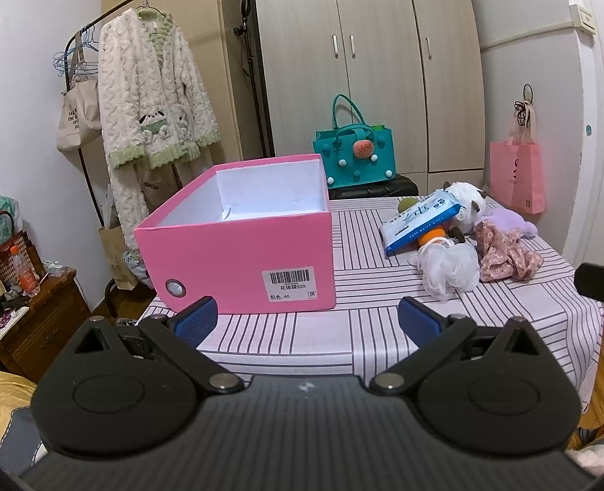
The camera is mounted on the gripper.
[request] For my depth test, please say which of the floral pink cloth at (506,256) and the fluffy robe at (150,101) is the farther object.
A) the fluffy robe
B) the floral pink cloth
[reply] A
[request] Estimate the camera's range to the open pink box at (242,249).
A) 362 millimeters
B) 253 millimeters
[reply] B
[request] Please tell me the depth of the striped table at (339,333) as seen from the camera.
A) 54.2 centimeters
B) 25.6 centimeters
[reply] B
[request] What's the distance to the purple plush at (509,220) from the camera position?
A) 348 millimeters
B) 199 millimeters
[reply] A
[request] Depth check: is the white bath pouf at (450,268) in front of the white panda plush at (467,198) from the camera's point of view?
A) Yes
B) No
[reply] A
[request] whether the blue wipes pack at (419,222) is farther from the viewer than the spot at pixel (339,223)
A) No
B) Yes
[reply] A
